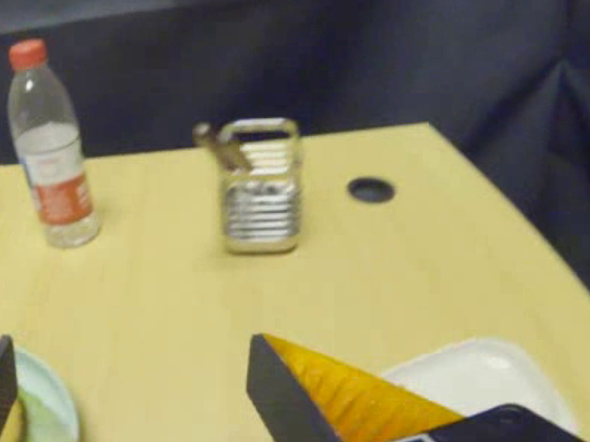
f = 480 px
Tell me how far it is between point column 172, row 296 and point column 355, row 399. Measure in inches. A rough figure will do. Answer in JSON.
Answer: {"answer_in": 13}
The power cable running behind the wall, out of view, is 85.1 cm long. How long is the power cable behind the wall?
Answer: The power cable is 85.1 cm long.
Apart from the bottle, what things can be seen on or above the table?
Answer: A slatted metal object, a white dish, a pale green dish, an orange ridged object and black gripper fingers
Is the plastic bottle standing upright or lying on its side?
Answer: The bottle is standing upright.
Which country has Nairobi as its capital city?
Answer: Nairobi is the capital of Kenya.
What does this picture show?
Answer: A robot gripper's view of a light yellow table with a red-capped bottle, a shiny metal object, dishes and an orange ridged item, with dark fabric behind.
